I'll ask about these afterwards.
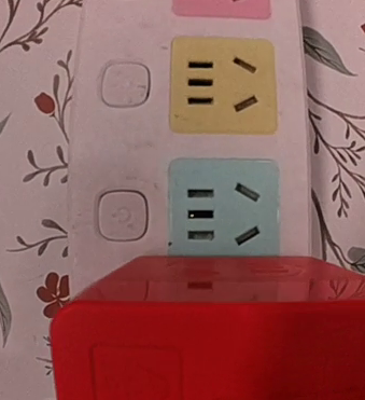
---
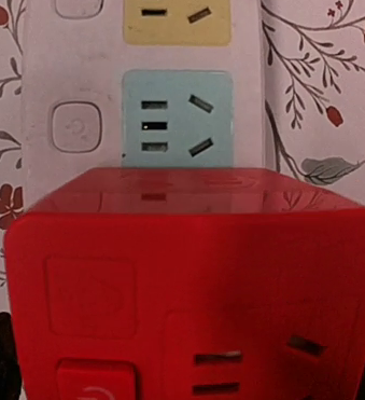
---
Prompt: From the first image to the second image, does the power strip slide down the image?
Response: No

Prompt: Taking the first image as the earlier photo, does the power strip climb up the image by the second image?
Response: Yes

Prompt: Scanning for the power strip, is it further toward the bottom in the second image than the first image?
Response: No

